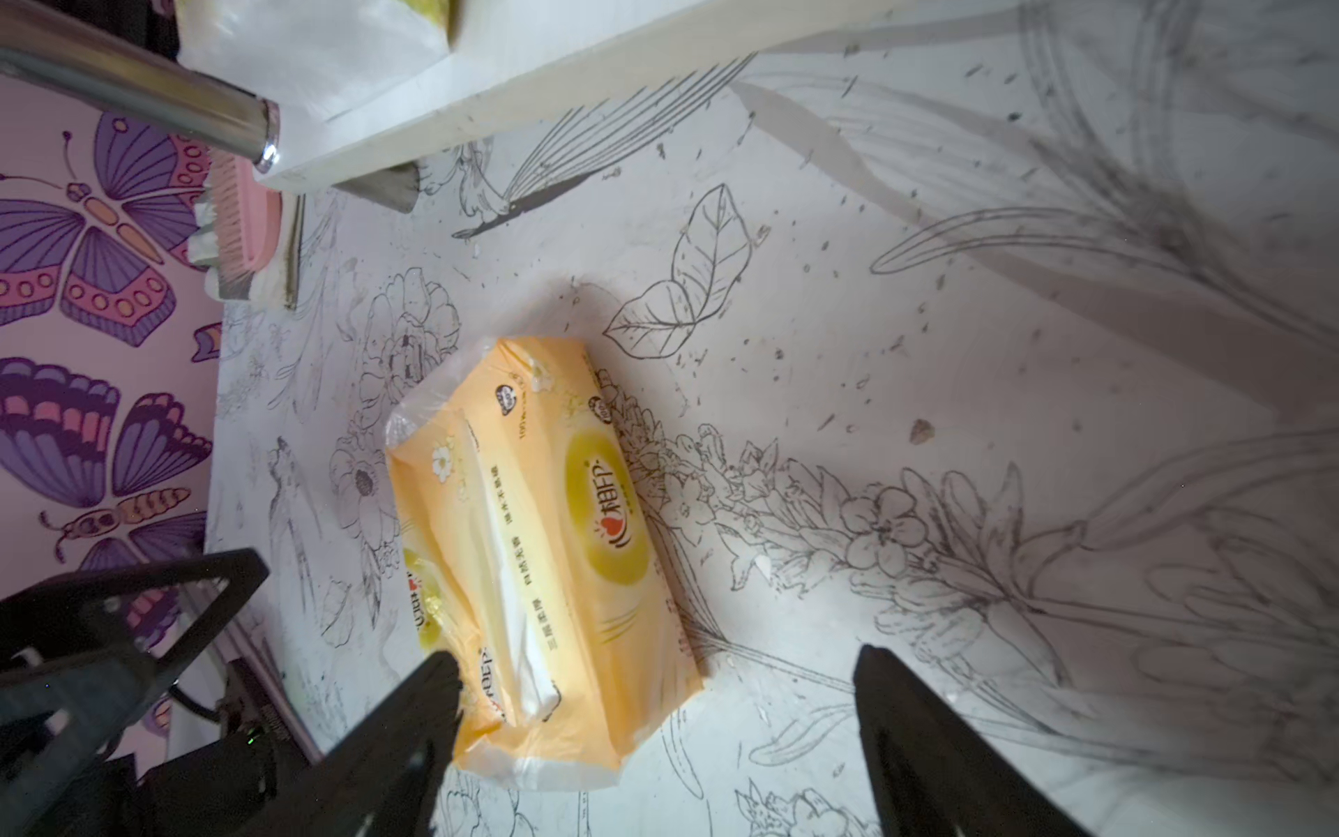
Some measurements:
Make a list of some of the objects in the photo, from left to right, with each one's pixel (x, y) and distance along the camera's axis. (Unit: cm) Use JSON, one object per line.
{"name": "pink brush", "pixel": [248, 214], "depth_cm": 39.0}
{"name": "white plastic package", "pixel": [326, 58], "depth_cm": 14.1}
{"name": "white shelf", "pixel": [512, 63], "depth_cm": 12.1}
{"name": "orange tissue pack", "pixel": [532, 560], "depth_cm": 14.1}

